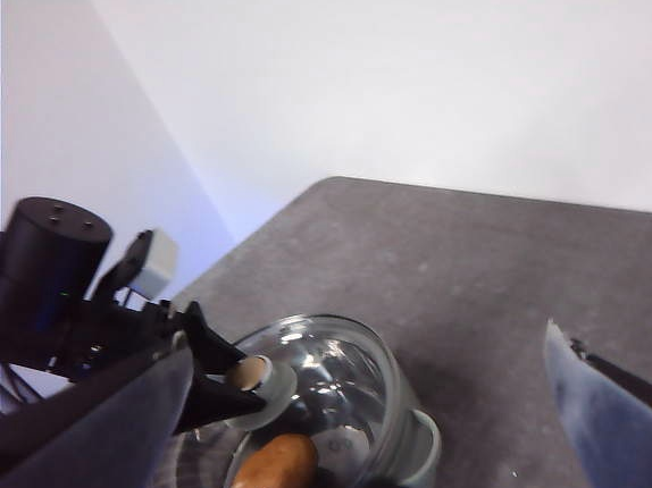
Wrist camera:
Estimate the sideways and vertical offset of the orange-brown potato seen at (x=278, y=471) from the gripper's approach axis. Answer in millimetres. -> left by 82, then down by 278
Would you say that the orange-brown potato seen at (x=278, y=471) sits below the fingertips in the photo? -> yes
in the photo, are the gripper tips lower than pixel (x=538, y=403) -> no
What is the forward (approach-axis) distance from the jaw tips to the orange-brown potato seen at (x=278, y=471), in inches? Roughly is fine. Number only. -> 9
